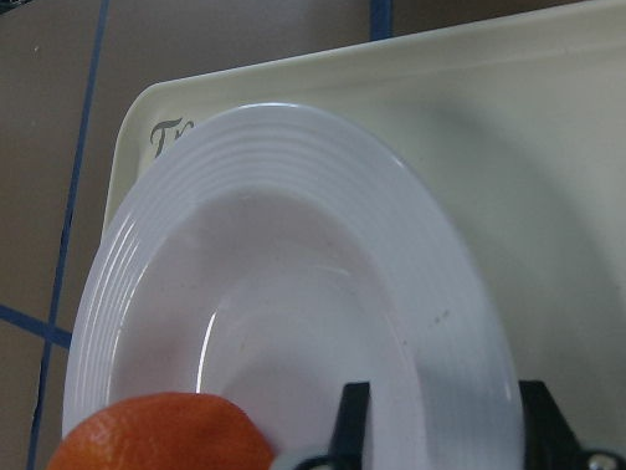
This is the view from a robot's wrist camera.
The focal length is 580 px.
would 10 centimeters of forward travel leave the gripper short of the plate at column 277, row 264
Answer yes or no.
no
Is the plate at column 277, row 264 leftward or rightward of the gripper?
left
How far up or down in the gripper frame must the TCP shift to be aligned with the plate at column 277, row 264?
2.9 centimeters up
